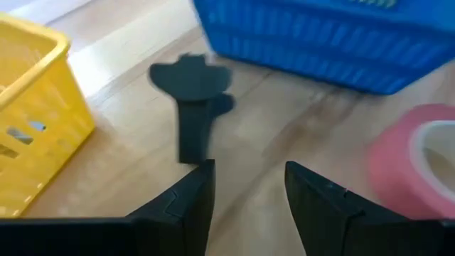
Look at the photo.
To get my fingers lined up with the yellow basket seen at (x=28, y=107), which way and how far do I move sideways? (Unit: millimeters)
left 93
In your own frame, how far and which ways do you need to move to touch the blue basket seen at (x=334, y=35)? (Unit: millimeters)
right 43, then up 61, then forward 29
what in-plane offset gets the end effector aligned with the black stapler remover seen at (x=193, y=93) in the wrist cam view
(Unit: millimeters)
left 27, then up 35
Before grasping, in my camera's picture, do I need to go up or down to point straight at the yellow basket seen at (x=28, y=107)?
up
